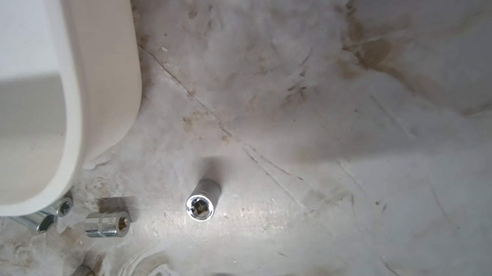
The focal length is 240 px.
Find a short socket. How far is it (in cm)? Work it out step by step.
Location: (202, 200)
Endpoints: (191, 193), (216, 206)
Apparent size = sqrt((216 - 191)^2 + (206 - 193)^2) = 28 px
Actual size: about 1.5 cm
Depth = focal length * actual size / apparent size = 240 * 1.5 / 28 = 12.9 cm
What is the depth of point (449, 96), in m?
0.110
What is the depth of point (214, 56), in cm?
12.4
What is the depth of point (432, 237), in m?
0.133
